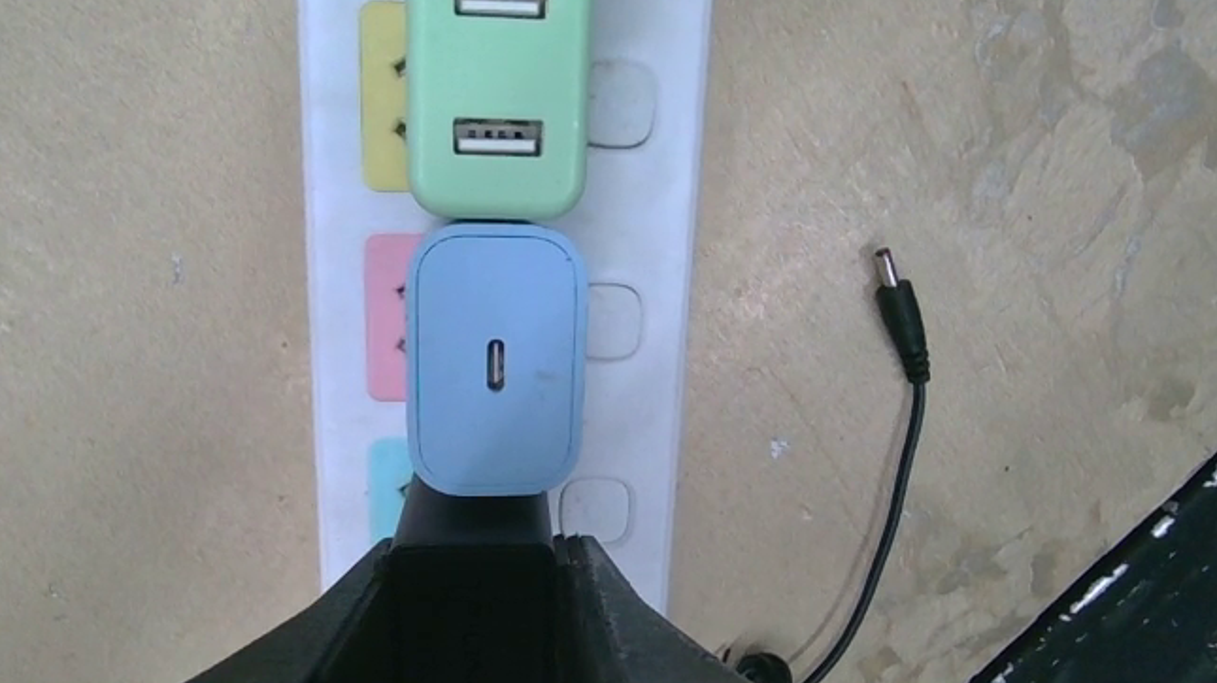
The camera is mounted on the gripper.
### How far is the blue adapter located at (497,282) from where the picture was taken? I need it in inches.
It's roughly 5.4 inches from the lens.

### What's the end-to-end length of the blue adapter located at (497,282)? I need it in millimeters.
It measures roughly 47 millimeters.

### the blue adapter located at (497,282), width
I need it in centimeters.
About 3.0 centimeters, judging by the image.

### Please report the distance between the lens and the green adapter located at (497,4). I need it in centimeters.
Roughly 13.3 centimeters from the viewpoint.

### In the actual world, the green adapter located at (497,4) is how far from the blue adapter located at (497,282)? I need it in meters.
Somewhere around 0.046 meters.

